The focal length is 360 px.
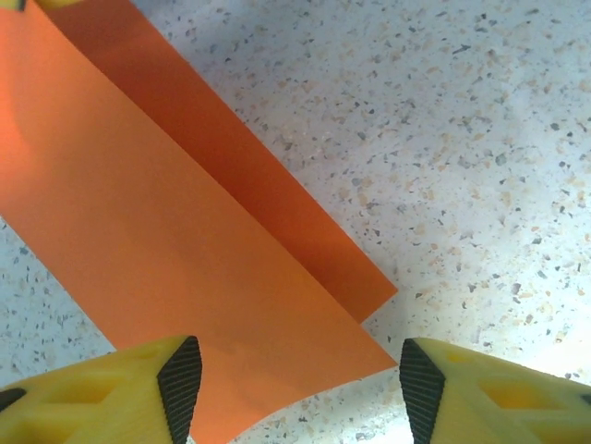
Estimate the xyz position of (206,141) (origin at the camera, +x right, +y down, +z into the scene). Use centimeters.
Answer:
(-3.4, -3.1, 13.8)

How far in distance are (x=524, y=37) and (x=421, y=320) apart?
96 millimetres

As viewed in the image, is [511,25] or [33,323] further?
[33,323]

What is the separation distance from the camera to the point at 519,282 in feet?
0.363

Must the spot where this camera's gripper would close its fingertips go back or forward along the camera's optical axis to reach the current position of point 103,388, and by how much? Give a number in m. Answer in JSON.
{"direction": "back", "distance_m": 0.022}

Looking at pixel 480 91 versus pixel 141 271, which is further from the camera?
pixel 141 271

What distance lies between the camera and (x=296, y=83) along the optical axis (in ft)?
0.428

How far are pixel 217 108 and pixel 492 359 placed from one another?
4.70 inches

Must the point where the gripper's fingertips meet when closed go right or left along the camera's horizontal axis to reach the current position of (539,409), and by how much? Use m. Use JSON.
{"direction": "right", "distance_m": 0.040}

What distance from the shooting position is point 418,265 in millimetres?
118

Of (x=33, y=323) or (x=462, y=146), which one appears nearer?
(x=462, y=146)

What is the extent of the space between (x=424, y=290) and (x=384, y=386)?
0.035m

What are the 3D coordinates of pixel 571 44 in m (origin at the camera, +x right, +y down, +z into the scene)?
(0.084, -0.054, 0.109)

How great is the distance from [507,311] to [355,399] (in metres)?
0.057

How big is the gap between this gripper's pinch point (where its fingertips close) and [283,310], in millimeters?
31

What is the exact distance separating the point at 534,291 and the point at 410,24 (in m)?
0.096

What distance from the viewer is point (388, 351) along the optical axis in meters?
0.120

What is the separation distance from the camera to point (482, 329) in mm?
113

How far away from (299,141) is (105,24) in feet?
0.334

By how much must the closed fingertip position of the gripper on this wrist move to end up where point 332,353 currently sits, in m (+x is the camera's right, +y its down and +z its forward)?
(0.011, 0.011, 0.029)

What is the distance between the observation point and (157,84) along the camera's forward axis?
0.144 metres

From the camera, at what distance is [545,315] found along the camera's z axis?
0.109 meters

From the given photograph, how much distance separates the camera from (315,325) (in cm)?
12.1

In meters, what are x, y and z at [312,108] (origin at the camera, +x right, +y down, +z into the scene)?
(0.006, -0.040, 0.129)

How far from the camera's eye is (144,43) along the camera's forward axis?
0.147 metres

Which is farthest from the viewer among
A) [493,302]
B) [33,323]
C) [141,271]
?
[33,323]

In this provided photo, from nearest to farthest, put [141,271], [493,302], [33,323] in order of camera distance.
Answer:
[493,302]
[141,271]
[33,323]
